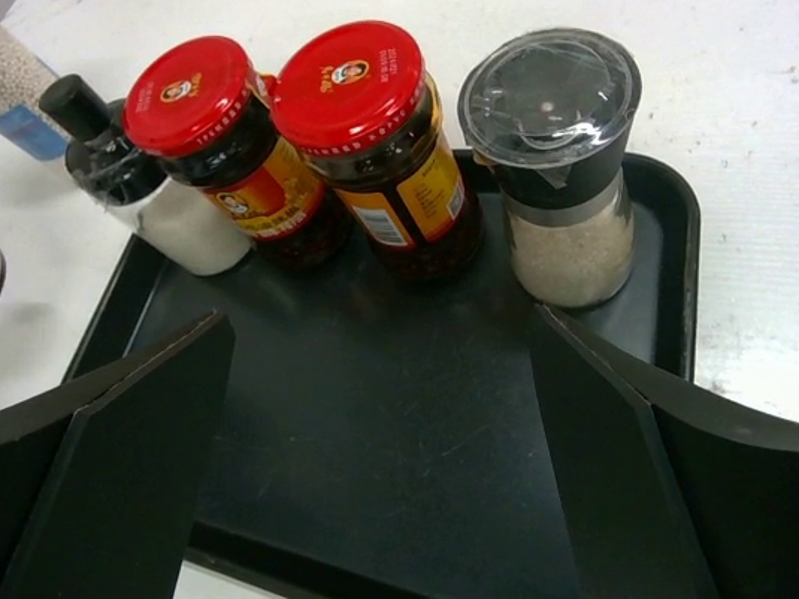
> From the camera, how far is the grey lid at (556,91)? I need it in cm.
That's 20.1 centimetres.
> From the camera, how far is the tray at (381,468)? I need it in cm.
That's 29.3 centimetres.
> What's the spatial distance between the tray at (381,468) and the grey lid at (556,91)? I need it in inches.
7.8 inches
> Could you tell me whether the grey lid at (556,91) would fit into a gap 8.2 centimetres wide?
Yes.
